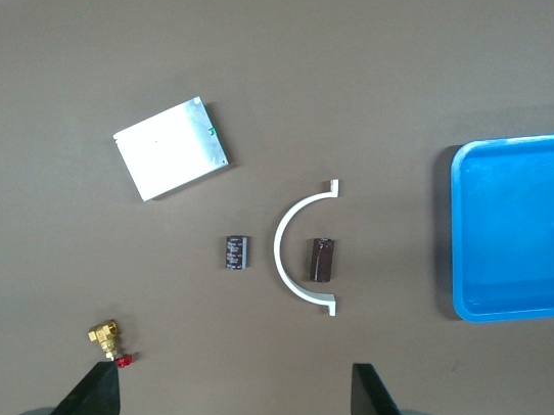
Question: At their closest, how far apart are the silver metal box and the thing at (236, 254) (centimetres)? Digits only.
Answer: 9.2

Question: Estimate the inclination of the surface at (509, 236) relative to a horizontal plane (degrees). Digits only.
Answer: 1

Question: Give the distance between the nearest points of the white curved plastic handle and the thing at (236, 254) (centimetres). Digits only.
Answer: 3.9

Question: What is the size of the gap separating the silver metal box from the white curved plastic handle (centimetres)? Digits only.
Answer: 11.1

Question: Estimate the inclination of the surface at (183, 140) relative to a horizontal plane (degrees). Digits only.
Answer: 1

